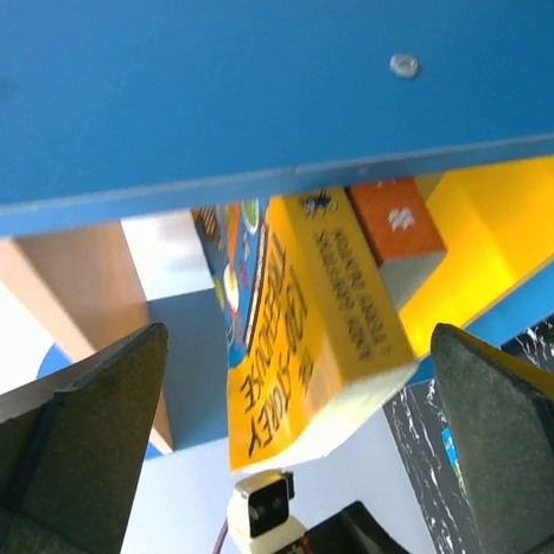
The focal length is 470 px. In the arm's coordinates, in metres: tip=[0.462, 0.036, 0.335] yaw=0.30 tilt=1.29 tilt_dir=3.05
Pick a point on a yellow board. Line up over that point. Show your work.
Yellow board: pixel (508, 216)
Where the gripper would land: (298, 334)
Offset right in the picture ≈ -0.111 m (measured in the arm's xy plane; from this camera angle, the point appears right of the landing spot)
Offset up in the picture ≈ -0.022 m (measured in the arm's xy plane; from this camera angle, the point appears above the landing spot)
Picture right, in the arm's axes = (cos(yaw), sin(yaw)) = (cos(0.30), sin(0.30)) = (0.955, 0.296)
Picture up, in the arm's axes = (-sin(yaw), cos(yaw)) = (-0.296, 0.955)
Move = offset right × picture right + offset up × picture up = -0.111 × (0.955, 0.296) + (-0.022) × (-0.296, 0.955) = (-0.099, -0.054) m
New position = tip + move = (0.462, 0.036) + (-0.099, -0.054) = (0.363, -0.018) m
Length of the move = √((-0.099)² + (-0.054)²) = 0.113 m
Lined up to begin with (within 0.02 m)? 0.113 ≥ 0.02, so no
